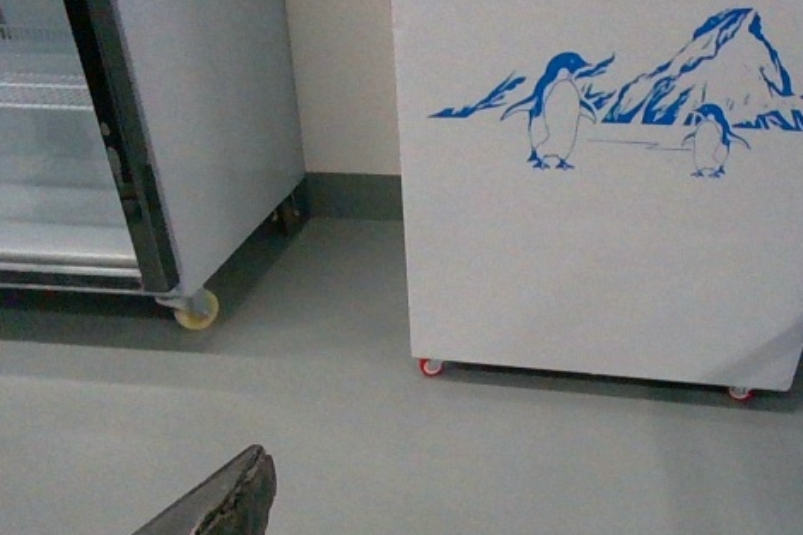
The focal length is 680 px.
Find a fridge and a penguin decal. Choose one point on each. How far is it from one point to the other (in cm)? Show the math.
Fridge: pixel (638, 93), depth ≈ 71.7 cm
Penguin decal: pixel (557, 105), depth ≈ 73.7 cm
Difference across the image ≈ 8.3 cm
Depth difference = 73.7 − 71.7 = 2.0 cm
Total distance = √(difference across the image² + depth difference²) = √(8.3² + 2.0²) = 8.5 cm
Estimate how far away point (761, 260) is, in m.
0.797
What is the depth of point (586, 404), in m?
0.935
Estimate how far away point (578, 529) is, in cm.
76.5
